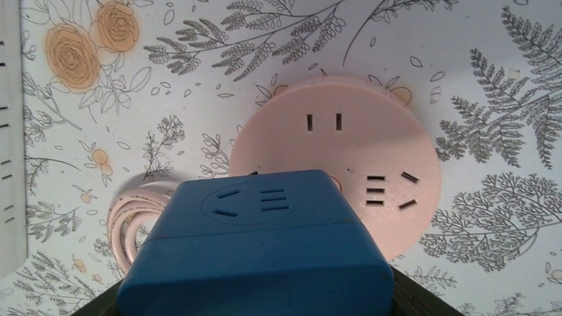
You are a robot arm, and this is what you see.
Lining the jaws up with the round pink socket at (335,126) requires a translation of 3.0 centimeters to the right and 3.2 centimeters up.
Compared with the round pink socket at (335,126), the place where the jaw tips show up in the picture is lower.
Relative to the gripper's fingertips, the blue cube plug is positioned 0.1 centimeters to the left, 2.4 centimeters up and 2.0 centimeters back.
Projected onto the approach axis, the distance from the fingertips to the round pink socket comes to 6.1 centimeters.
